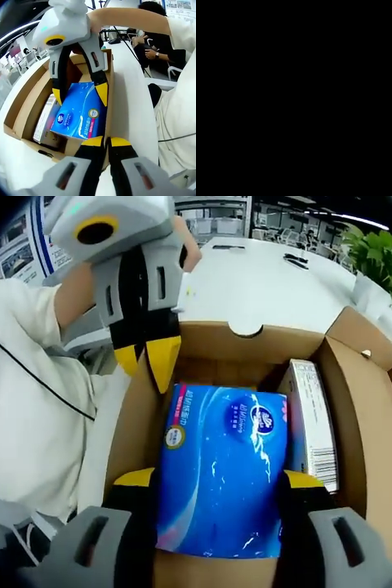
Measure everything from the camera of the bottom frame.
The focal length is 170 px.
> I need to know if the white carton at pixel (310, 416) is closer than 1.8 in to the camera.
no
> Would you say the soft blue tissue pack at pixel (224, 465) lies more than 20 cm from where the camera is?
no
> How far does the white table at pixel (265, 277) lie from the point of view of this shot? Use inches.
15 in
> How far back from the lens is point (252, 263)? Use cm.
47 cm
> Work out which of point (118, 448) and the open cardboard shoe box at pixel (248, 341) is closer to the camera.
point (118, 448)
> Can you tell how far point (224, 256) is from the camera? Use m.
0.53 m
